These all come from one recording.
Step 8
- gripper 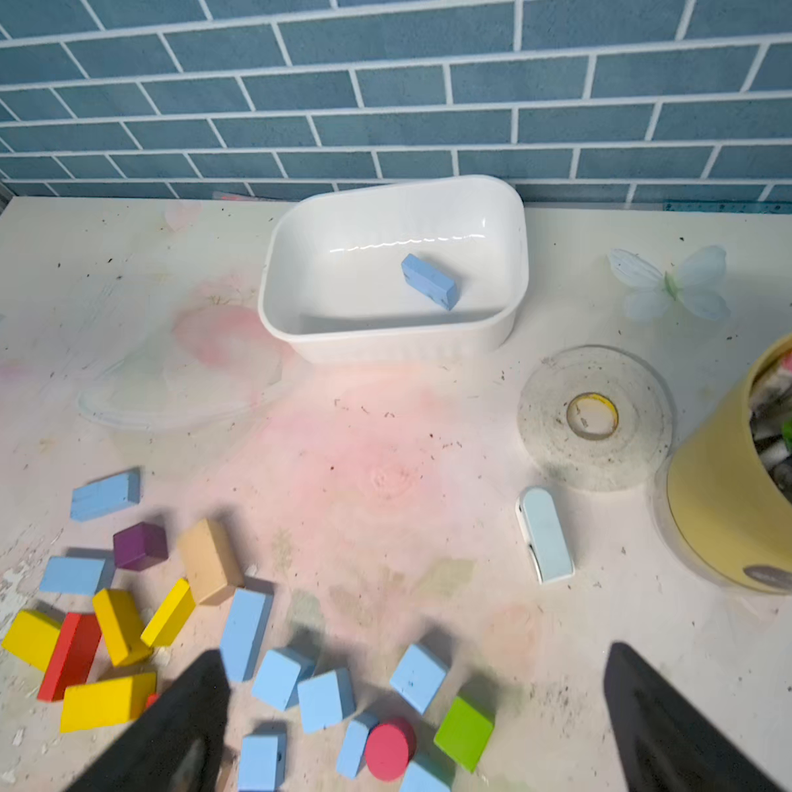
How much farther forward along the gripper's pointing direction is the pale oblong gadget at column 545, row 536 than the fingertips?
7.4in
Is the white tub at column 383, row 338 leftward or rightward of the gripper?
left
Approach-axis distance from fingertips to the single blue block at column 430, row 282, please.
15.5in
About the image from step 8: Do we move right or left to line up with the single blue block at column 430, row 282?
right
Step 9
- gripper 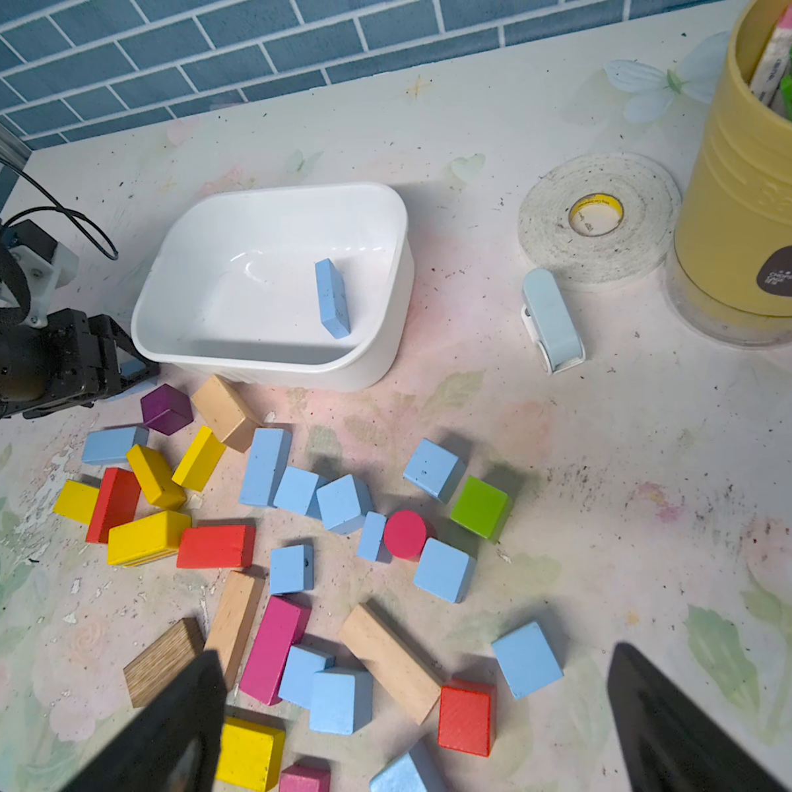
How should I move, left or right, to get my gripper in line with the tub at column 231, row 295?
left
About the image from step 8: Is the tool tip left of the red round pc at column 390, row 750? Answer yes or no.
no
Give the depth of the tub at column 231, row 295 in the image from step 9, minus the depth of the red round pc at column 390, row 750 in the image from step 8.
6.8in
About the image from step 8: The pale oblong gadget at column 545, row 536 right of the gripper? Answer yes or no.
yes
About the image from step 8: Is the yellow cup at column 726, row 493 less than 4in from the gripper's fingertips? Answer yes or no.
no
